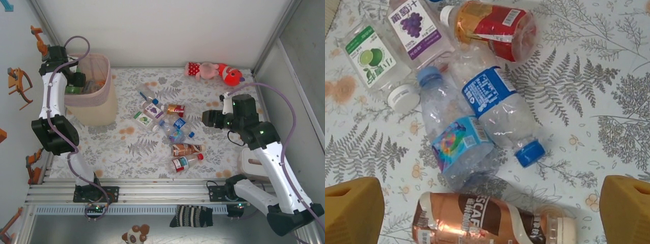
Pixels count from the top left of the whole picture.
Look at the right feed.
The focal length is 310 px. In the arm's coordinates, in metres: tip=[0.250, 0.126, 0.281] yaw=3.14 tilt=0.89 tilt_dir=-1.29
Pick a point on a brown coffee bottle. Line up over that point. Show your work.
Brown coffee bottle: at (493, 224)
Going straight down, the gripper lands at: (572, 200)
Offset right in the picture ~ -0.073 m
Offset up in the picture ~ -0.022 m
Picture right, in the arm's axes = (cos(yaw), sin(yaw)) = (cos(3.14), sin(3.14)) = (-1.000, 0.002)
Picture up, in the arm's axes = (-sin(yaw), cos(yaw)) = (-0.002, -1.000)
Move = offset right * picture right + offset up * picture up = -0.073 * (-1.000, 0.002) + (-0.022) * (-0.002, -1.000) = (0.073, 0.022) m
Target = tip + move = (0.250, 0.126) + (0.073, 0.022) = (0.323, 0.148) m
Length of the move = sqrt(0.073**2 + 0.022**2) = 0.076 m
Lined up already (within 0.02 m)? 0.076 >= 0.02, so no
